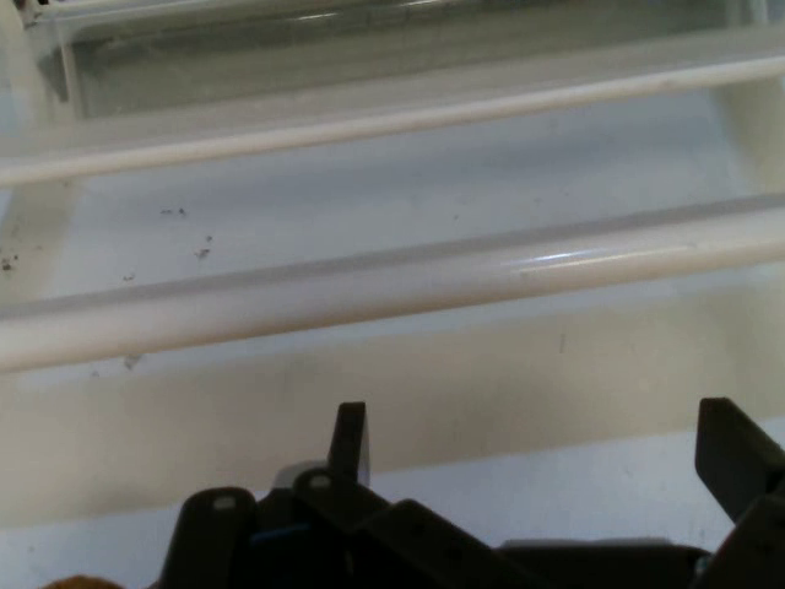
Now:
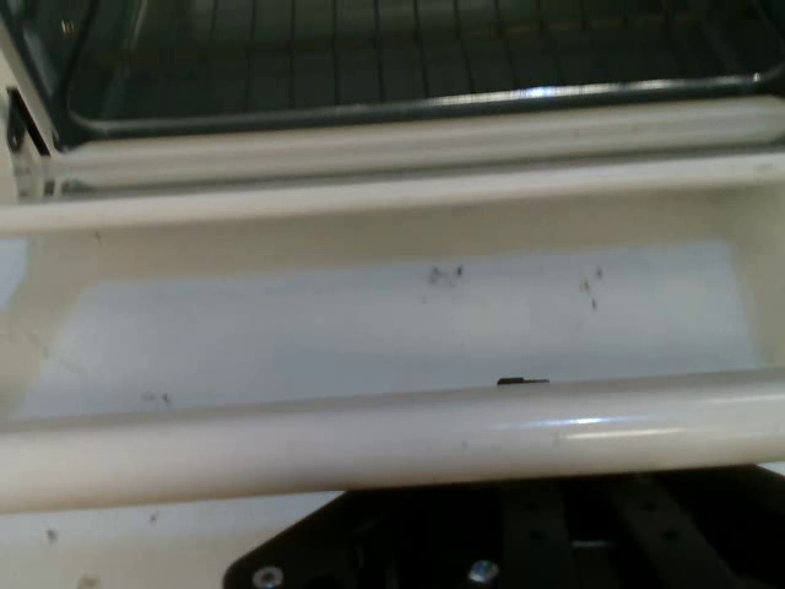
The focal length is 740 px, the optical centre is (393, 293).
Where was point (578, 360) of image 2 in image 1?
[554, 152]
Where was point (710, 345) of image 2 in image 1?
[673, 129]
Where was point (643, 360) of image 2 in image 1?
[612, 147]
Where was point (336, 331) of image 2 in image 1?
[332, 148]
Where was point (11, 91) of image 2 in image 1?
out of view
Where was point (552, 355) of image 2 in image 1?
[530, 150]
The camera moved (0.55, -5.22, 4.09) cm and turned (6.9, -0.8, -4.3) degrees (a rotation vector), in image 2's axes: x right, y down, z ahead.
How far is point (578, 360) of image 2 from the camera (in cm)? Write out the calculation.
In image 1: (554, 152)
Lens distortion: small
Without the rotation = (554, 152) rotated by (-6.9, 0.8, 4.3) degrees = (569, 255)
Shift in y = 255 - 360 = -105 px
Pixels from centre = 255 - 293 = -38 px
Depth = (focal length × move down - pixels from centre × move ahead) / shift = (740 × (-5.22) - (-38) × 4.09) / (-105) = (-3862.8 - (-155.42)) / (-105) = -3707.38 / (-105) = 35.3 cm
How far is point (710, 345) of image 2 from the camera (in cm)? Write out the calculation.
In image 1: (673, 129)
Lens distortion: small
Without the rotation = (673, 129) rotated by (-6.9, 0.8, 4.3) degrees = (688, 241)
Shift in y = 241 - 345 = -104 px
Pixels from centre = 241 - 293 = -52 px
Depth = (focal length × move down - pixels from centre × move ahead) / shift = (740 × (-5.22) - (-52) × 4.09) / (-104) = (-3862.8 - (-212.68)) / (-104) = -3650.12 / (-104) = 35.1 cm
